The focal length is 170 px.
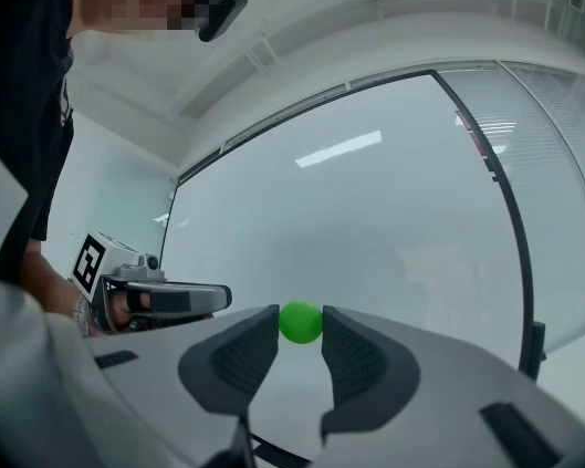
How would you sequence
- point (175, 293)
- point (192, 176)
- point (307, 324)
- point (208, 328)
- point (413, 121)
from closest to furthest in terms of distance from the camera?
point (208, 328) → point (307, 324) → point (175, 293) → point (413, 121) → point (192, 176)

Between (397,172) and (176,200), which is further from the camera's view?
(176,200)

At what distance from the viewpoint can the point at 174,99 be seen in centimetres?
154.8

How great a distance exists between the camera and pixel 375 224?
26.5 cm

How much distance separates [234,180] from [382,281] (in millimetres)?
487

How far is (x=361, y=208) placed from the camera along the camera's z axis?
0.284 metres

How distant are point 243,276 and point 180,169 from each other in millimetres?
2024

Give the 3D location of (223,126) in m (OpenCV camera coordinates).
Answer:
(-0.695, -1.059, 1.413)

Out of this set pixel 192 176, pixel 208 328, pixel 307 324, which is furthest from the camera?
pixel 192 176

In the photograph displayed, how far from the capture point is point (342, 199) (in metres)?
0.306

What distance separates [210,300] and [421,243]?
0.295 meters

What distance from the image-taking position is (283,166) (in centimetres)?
40.6

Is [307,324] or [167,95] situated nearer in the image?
[307,324]

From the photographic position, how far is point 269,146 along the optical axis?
1.493ft

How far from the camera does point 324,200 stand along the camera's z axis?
1.069 ft

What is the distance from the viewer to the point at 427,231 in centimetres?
21.6

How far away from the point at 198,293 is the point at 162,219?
78.19 inches

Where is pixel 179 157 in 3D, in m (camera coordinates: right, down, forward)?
(-1.529, -1.003, 1.877)

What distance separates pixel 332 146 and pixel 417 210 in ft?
0.746

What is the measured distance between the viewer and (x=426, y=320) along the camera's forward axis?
19.2cm

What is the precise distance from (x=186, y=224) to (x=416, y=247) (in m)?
0.760

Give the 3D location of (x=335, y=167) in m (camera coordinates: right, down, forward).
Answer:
(0.091, -0.139, 0.327)

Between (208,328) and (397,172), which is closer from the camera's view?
(208,328)
